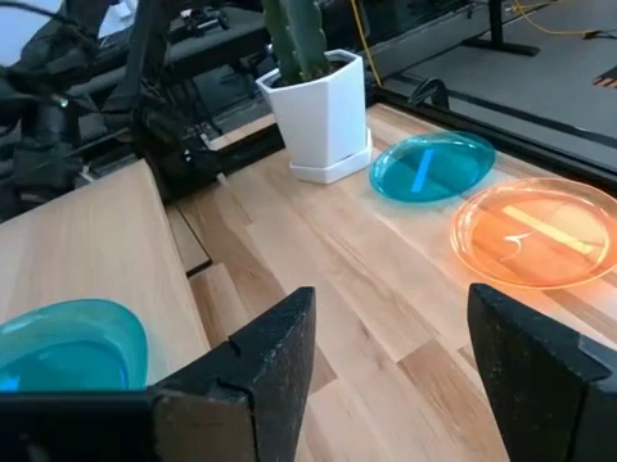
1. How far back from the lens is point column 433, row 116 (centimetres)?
62.4 cm
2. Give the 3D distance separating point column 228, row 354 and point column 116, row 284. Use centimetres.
22.5 cm
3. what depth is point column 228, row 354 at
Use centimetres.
6.9 cm
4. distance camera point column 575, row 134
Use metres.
1.992 m
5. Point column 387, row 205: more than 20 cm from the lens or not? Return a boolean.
True
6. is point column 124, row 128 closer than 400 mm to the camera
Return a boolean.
False
